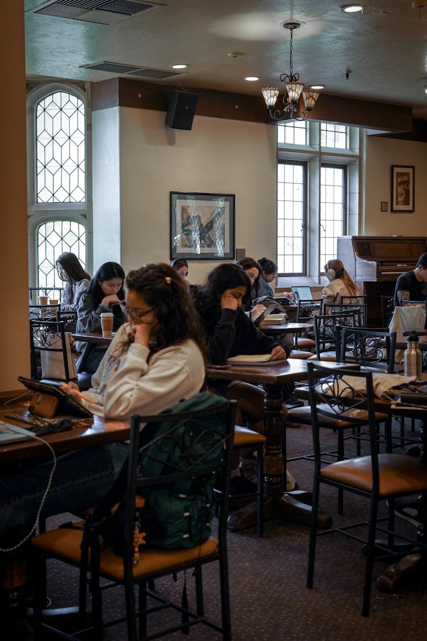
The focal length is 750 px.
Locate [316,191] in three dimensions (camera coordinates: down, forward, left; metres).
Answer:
(-2.04, 11.92, -1.62)

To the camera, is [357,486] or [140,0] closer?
[357,486]

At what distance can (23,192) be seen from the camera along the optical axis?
3.33 meters

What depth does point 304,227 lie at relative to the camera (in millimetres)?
11969

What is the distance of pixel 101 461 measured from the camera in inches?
106

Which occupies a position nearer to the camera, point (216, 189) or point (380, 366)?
point (380, 366)

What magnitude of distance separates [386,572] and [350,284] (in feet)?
18.8

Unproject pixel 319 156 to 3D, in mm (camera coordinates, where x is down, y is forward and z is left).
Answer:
(-2557, 11812, -1653)

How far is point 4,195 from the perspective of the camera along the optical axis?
3.27m

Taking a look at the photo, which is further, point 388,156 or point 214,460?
point 388,156

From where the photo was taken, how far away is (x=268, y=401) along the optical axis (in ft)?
12.6

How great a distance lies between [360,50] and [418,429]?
428 cm

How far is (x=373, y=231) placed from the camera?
12414 millimetres

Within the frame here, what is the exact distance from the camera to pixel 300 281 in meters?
11.7

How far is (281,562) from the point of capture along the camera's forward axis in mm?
3373

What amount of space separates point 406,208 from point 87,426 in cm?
1119

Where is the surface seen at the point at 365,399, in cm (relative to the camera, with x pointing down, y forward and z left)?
(31, 297, -60)

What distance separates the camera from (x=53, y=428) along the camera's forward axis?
2430mm

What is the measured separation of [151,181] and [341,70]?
8.62ft

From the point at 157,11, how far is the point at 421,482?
5.07 meters

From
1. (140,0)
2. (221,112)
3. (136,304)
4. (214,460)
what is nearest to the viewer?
(214,460)

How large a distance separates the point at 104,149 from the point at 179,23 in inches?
101

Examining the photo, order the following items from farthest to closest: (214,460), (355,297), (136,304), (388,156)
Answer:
1. (388,156)
2. (355,297)
3. (136,304)
4. (214,460)
